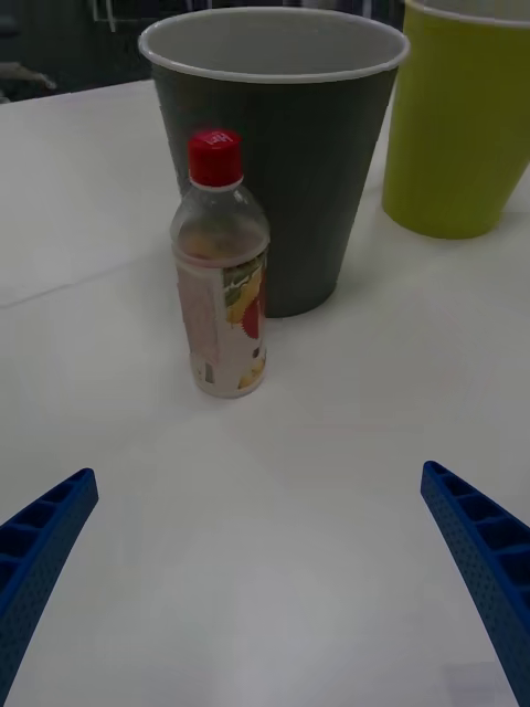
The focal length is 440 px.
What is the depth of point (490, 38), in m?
0.385
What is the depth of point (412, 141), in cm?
49.3
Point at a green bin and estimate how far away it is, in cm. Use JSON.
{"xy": [464, 122], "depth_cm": 44.4}
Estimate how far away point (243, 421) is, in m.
0.370
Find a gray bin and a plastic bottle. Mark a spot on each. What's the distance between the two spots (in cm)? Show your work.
Gray bin: pixel (272, 143), depth ≈ 30.2 cm
Plastic bottle: pixel (222, 281), depth ≈ 29.2 cm
Difference across the image ≈ 10.4 cm
Depth difference = 30.2 - 29.2 = 1.0 cm
Total distance = √(difference across the image² + depth difference²) = √(10.4² + 1.0²) = 10.4 cm
